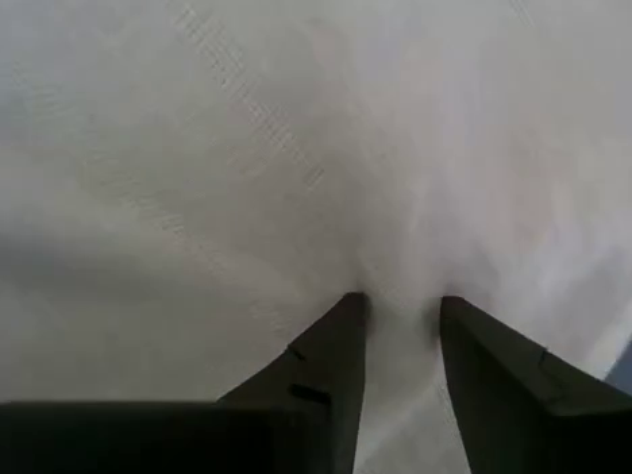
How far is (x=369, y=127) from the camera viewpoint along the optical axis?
10.1 centimetres

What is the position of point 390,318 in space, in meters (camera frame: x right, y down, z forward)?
(0.020, 0.021, 0.113)

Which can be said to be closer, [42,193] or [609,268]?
[42,193]

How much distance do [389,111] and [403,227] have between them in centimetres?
2.8

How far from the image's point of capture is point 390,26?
0.316ft

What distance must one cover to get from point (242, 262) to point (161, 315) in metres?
0.021

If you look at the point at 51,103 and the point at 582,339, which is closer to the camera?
the point at 51,103

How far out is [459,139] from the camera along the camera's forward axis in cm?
10.7

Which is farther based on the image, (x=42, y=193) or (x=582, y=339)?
(x=582, y=339)

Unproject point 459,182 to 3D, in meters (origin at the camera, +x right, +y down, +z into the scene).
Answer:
(0.037, -0.014, 0.109)

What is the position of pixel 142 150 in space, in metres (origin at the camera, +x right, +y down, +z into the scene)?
(-0.034, -0.017, 0.090)

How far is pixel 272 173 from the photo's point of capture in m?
0.098

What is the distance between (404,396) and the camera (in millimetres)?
120

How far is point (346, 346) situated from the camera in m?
0.075

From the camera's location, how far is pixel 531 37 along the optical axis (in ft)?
0.345

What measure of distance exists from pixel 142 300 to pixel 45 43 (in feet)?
0.169

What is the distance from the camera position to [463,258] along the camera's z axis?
115mm

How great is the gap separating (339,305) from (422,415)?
0.053 m

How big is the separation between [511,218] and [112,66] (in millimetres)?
100

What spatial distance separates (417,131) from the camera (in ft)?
0.340
